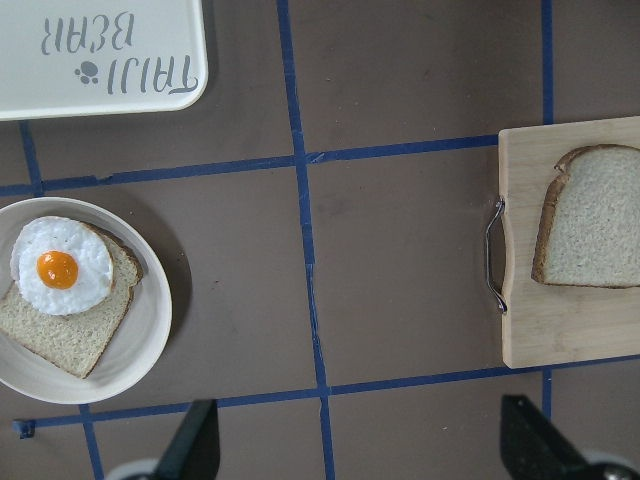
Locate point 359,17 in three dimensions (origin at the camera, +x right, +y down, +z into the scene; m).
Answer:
(0.033, -0.199, 0.416)

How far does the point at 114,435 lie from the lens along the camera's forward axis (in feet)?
1.588

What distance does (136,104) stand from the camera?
1.375ft

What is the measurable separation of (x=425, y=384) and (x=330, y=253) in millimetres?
174

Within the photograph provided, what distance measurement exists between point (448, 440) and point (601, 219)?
275mm

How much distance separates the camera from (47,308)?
16.77 inches

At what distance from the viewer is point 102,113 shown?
0.415 meters

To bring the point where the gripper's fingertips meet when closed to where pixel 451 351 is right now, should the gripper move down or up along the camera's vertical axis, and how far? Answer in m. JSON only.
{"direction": "down", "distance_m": 0.058}

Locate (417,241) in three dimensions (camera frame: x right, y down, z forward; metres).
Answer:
(0.094, 0.001, 0.458)

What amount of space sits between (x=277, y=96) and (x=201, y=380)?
292mm

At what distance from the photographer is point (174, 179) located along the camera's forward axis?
436 mm

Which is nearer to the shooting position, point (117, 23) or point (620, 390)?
point (117, 23)

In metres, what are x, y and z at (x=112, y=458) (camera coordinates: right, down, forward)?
(-0.221, 0.231, 0.489)

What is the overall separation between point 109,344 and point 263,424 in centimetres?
17.6

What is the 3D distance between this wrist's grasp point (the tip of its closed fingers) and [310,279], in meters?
0.302

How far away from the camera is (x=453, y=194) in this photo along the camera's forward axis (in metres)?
0.451

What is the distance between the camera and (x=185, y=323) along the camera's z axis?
0.464m

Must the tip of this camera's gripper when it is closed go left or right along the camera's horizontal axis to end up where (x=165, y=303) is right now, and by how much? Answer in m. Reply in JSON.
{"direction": "left", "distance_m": 0.159}

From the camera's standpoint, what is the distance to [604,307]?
466mm

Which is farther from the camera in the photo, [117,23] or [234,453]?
[234,453]

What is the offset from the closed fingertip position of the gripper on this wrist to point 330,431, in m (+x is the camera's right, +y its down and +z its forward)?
(-0.003, 0.146, 0.333)

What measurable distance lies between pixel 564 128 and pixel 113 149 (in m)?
0.416

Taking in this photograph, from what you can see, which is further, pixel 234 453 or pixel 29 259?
pixel 234 453

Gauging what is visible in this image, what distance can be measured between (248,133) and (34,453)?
40.2cm

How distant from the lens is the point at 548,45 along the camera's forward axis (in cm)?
42.7
